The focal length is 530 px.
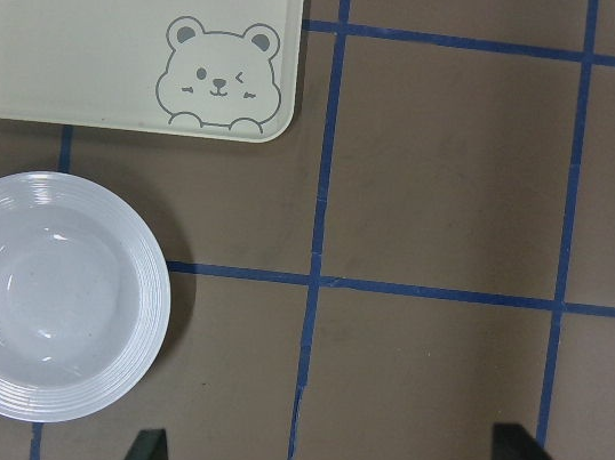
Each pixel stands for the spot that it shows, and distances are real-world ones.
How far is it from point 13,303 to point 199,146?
226 mm

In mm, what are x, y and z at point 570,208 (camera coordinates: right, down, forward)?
(252, -21, 520)

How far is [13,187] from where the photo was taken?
459mm

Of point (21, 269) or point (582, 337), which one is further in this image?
point (582, 337)

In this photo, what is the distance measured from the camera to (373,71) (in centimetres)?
50.9

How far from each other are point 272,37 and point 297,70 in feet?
0.125

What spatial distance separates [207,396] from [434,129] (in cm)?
33.4

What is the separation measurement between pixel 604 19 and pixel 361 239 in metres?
0.312

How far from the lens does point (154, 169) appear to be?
0.497 meters

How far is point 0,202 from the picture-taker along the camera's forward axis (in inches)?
18.12

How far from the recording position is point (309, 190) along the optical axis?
50.5 centimetres

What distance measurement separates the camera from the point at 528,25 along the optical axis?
0.518m

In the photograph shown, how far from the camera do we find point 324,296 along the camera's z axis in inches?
19.93

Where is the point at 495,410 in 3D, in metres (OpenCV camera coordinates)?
(0.182, 0.175, 0.516)

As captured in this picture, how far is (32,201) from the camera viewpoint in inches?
18.26

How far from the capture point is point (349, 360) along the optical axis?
1.666ft

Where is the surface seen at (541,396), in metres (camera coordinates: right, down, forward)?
(0.226, 0.162, 0.519)

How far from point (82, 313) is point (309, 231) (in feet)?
0.741

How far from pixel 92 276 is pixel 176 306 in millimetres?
83
